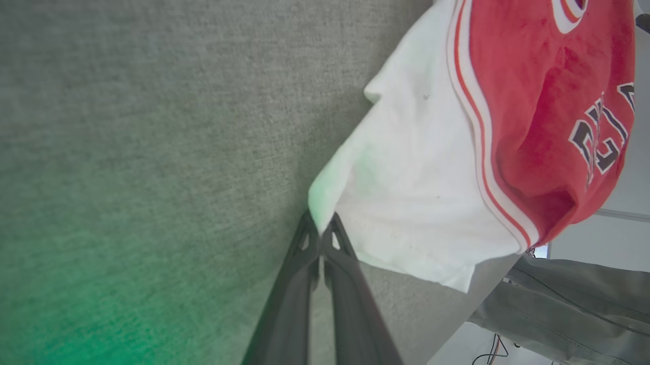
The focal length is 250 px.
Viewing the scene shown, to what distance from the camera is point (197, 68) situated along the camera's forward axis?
6.2cm

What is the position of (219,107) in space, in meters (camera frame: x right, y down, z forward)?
(-0.028, -0.023, 0.066)

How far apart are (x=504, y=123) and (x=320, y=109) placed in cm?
12.2

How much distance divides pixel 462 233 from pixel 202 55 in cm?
15.1

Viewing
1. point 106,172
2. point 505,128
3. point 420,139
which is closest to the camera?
point 106,172

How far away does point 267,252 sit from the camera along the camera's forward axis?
8.3cm

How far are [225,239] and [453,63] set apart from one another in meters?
0.120

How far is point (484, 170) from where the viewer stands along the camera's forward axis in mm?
144

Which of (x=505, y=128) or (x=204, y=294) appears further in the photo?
(x=505, y=128)

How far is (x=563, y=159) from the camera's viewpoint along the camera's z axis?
146 mm

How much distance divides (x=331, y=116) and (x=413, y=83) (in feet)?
0.136

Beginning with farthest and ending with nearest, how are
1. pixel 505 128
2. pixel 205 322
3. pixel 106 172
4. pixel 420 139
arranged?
pixel 505 128, pixel 420 139, pixel 205 322, pixel 106 172

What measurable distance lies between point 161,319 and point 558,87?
9.57 inches

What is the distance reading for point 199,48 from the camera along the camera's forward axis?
61mm

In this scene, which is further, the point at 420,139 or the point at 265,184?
the point at 420,139

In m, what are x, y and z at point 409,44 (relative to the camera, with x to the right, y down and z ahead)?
(0.033, -0.058, 0.095)

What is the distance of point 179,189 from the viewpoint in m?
0.064

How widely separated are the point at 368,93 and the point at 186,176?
0.067m

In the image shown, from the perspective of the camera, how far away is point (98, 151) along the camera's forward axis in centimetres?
5.3

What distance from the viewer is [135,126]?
0.186ft

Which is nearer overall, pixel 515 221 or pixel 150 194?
pixel 150 194

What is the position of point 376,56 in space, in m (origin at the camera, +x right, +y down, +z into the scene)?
(0.020, -0.052, 0.094)

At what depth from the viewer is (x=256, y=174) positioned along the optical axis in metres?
0.075
